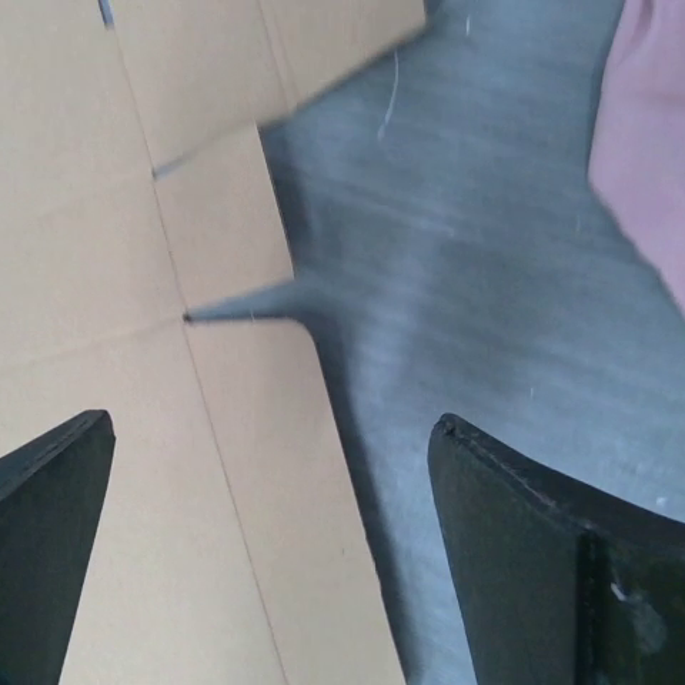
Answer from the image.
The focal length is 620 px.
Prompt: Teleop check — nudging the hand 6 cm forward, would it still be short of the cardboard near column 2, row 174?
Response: Yep

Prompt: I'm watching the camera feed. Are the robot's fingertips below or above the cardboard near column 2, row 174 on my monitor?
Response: Below

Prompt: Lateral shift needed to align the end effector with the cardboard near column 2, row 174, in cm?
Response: left: 11.8

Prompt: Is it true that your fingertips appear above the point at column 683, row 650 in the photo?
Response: Yep

